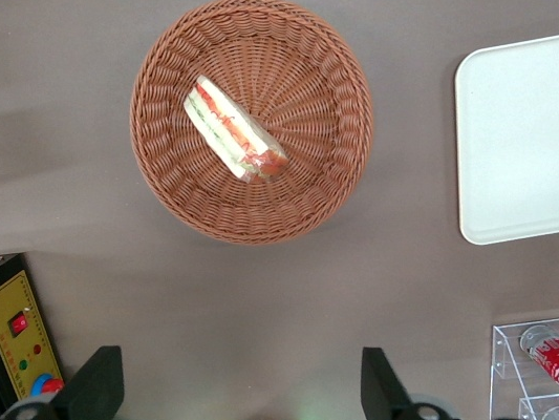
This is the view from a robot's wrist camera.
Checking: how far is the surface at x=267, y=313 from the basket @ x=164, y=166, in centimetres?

~27.2 centimetres

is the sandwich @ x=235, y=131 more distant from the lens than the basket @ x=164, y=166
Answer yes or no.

no

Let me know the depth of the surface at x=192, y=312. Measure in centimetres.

~62.4 centimetres

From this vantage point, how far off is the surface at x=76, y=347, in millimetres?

~639 millimetres

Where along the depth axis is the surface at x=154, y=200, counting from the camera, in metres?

~0.574 metres

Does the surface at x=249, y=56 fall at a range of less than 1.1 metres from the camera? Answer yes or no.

yes

